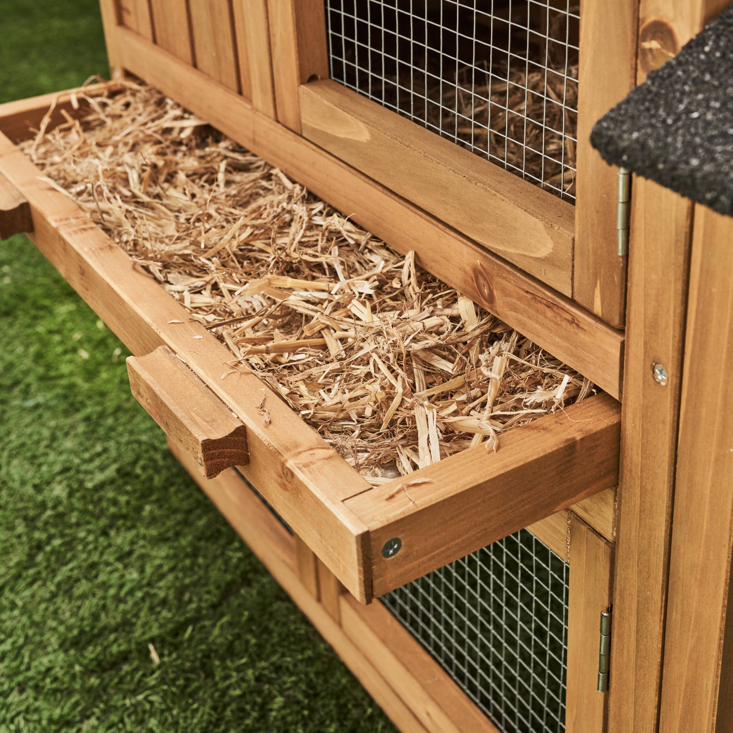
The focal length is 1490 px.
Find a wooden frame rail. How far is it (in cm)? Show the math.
Position in the image: (444, 181)
Endpoints: (299, 93), (572, 258)
Size in pixels = √((572 - 299)² + (258 - 93)²) = 319 px
True size ≈ 24.3 cm
Depth = focal length · true size / size in pixels = 1490 · 24.3 / 319 = 113.5 cm
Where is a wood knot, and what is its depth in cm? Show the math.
Position in the image: (657, 44)
Endpoints: (648, 73), (663, 20)
Size in pixels = √((663 - 648)² + (73 - 20)²) = 55 px
True size ≈ 3.4 cm
Depth = focal length · true size / size in pixels = 1490 · 3.4 / 55 = 92.1 cm
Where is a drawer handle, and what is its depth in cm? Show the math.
Position in the image: (188, 410)
Endpoints: (134, 356), (238, 465)
Size in pixels = √((238 - 134)² + (465 - 356)²) = 151 px
True size ≈ 10.7 cm
Depth = focal length · true size / size in pixels = 1490 · 10.7 / 151 = 105.6 cm
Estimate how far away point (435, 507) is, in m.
0.96
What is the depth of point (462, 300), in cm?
115.3
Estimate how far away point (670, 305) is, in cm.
96.4
